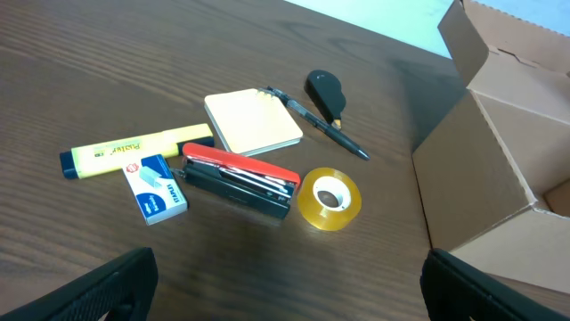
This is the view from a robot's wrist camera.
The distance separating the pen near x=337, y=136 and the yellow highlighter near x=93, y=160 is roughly 230 mm.
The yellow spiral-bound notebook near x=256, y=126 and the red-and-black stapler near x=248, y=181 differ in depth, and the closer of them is the red-and-black stapler.
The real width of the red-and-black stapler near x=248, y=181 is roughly 38 mm.
